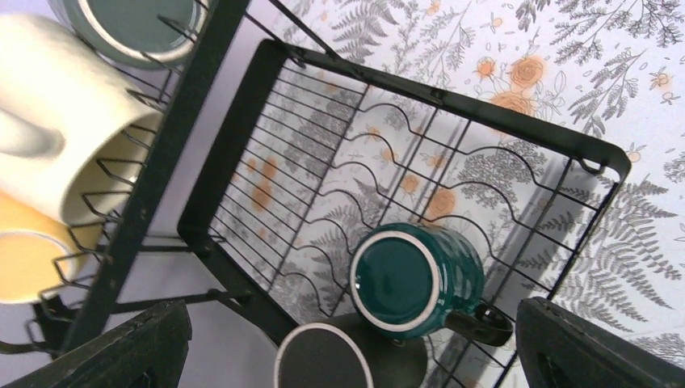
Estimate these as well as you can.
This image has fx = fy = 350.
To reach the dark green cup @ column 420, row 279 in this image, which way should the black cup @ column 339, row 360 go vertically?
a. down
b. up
b. up

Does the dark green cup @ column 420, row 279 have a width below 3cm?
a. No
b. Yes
a. No

